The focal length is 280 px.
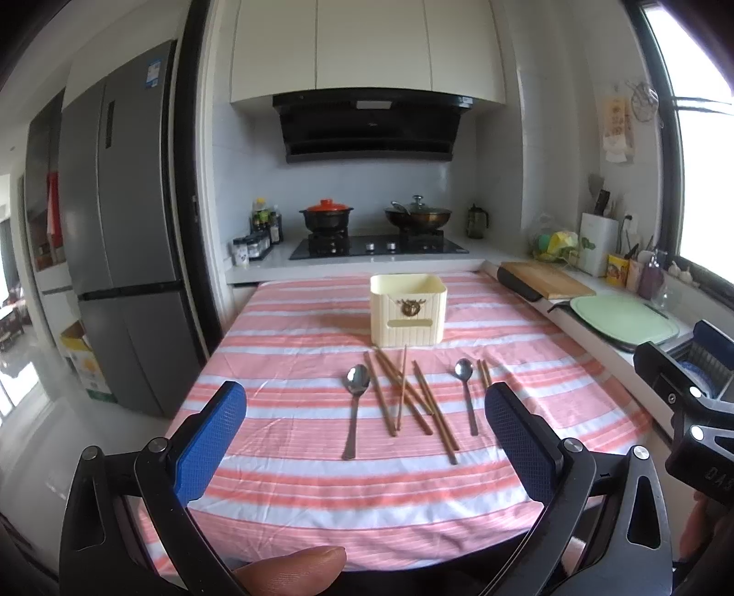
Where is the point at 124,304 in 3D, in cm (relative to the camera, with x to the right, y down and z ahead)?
(-107.7, 0.5, 93.3)

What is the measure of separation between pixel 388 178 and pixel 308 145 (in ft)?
1.518

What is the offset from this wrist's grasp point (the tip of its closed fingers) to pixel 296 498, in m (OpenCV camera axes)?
(-0.083, 0.201, 0.147)

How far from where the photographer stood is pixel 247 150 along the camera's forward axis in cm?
116.7

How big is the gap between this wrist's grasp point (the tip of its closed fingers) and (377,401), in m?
0.344

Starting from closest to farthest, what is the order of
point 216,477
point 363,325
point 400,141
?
1. point 216,477
2. point 363,325
3. point 400,141

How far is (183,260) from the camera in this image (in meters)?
0.882

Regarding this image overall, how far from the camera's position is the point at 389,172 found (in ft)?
4.643

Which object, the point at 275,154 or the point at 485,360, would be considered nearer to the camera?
the point at 485,360

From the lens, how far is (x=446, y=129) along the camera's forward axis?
46.39 inches

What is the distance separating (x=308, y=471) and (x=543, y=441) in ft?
1.091

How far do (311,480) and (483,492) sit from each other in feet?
0.707

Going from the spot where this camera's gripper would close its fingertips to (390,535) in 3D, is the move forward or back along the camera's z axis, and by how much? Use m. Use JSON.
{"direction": "forward", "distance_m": 0.103}

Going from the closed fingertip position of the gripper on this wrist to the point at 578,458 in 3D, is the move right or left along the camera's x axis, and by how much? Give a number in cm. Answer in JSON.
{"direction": "right", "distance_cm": 6.3}

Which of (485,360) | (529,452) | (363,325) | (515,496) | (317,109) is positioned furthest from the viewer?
(317,109)

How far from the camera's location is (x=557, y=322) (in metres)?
0.617

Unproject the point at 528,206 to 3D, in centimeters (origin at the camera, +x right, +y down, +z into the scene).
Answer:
(72.1, -42.7, 104.3)

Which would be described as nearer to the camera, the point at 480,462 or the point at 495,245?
the point at 480,462

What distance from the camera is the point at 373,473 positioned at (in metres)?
0.316

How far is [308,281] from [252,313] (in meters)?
0.281

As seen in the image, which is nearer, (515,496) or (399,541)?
(399,541)

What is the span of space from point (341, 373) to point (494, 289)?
641 millimetres

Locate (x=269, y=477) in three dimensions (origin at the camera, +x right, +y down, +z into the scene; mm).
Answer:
(-124, 226, 303)

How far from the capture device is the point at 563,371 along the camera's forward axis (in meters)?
0.470

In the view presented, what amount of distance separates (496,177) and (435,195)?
37.3 centimetres

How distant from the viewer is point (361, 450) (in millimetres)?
354

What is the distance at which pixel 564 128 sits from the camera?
0.814 meters
